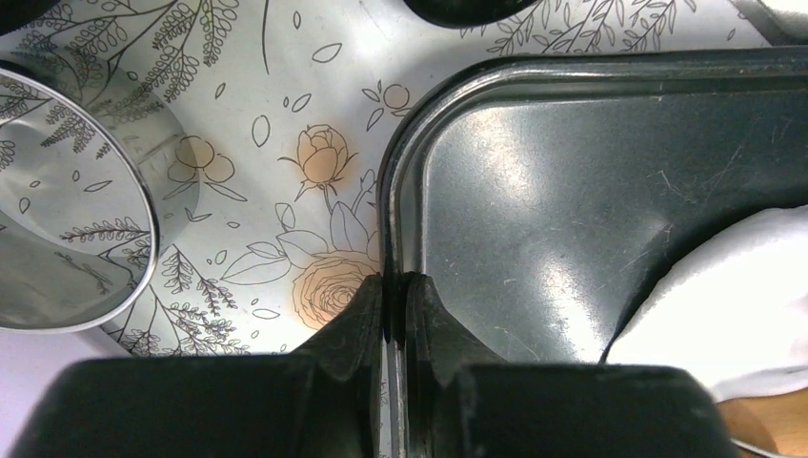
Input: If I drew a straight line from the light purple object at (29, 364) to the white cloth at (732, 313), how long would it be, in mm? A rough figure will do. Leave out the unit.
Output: 279
